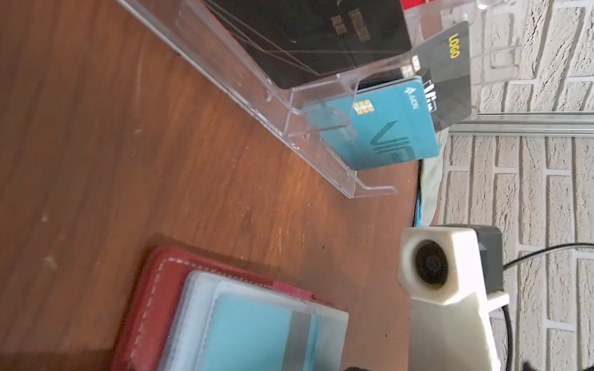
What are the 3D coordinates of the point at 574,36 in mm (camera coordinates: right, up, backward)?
(436, 218, -536)

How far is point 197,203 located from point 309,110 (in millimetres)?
71

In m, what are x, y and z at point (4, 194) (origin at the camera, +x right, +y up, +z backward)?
(-0.054, -0.002, -0.075)

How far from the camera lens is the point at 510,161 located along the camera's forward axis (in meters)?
0.739

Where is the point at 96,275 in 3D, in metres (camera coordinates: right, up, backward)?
(-0.046, -0.020, -0.092)

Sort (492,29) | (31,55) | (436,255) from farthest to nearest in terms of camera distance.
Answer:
(492,29) → (436,255) → (31,55)

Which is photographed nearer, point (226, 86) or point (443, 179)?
point (226, 86)

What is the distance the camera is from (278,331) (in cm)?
14.3

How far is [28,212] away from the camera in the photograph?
7.9 cm

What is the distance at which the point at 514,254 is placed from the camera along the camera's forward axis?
67.5 cm

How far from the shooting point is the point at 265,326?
0.137 m

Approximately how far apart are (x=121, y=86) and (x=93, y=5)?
17 mm

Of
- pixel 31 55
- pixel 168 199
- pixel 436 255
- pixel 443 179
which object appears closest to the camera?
pixel 31 55

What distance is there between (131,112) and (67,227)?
0.029 meters

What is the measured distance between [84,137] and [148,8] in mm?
35

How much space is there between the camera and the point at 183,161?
114 millimetres

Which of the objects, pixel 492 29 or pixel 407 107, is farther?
pixel 492 29

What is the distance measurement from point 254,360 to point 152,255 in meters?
0.053

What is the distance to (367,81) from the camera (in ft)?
0.510

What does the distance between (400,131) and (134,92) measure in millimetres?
135

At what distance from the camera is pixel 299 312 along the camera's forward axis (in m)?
0.157

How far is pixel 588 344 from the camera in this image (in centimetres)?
57.9
